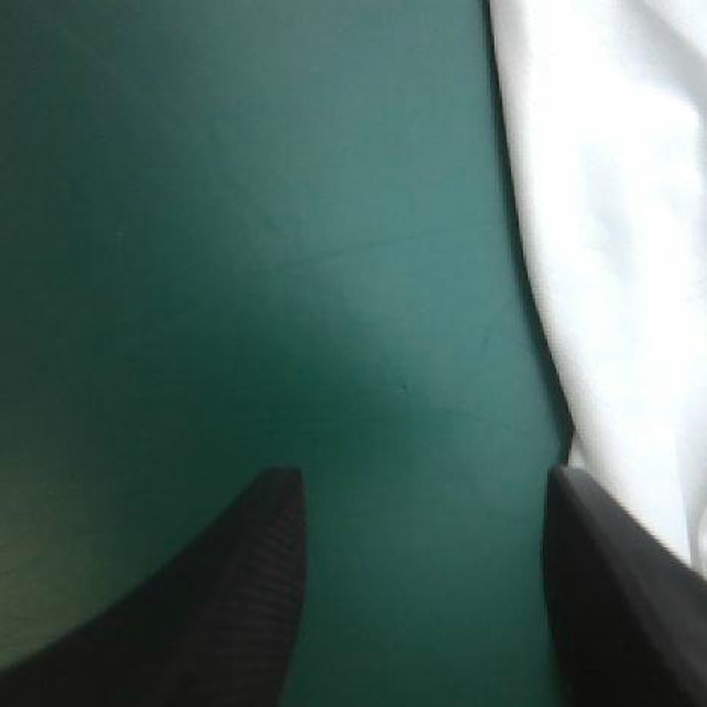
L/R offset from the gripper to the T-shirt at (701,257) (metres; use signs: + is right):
0.10
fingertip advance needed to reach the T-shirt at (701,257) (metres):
0.15
